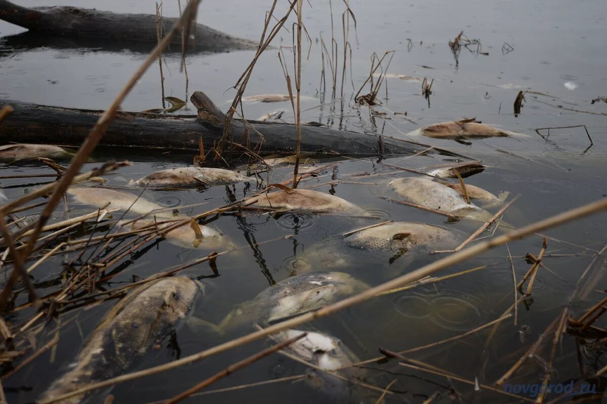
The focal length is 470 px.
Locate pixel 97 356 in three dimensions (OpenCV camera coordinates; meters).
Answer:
(-0.79, 0.59, 1.79)

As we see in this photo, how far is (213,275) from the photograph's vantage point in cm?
250

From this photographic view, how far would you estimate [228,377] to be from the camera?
1856 mm

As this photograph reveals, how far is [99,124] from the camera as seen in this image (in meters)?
1.20

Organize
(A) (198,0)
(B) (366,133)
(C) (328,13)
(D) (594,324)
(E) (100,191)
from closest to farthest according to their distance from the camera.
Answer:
(A) (198,0)
(D) (594,324)
(E) (100,191)
(B) (366,133)
(C) (328,13)

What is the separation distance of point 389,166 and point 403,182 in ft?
1.85

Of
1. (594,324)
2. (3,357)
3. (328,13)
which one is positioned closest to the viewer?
(3,357)

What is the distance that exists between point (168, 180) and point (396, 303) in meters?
1.97

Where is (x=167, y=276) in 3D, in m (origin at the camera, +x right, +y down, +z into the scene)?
(-0.67, 0.37, 2.32)

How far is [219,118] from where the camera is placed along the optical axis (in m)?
4.31

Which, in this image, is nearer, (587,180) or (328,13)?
(587,180)

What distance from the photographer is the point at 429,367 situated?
6.28ft

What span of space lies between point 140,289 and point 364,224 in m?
1.48

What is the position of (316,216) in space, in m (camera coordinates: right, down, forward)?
(0.09, 0.10, 3.10)

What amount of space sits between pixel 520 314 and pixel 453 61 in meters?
7.27

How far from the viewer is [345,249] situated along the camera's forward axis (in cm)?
268

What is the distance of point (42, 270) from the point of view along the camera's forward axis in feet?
7.93

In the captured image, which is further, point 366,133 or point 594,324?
point 366,133

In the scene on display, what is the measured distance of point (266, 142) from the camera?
14.3ft

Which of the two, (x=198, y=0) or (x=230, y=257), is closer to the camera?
(x=198, y=0)

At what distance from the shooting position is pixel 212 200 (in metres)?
3.35

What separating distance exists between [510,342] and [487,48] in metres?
8.74

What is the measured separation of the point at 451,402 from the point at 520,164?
2963 millimetres
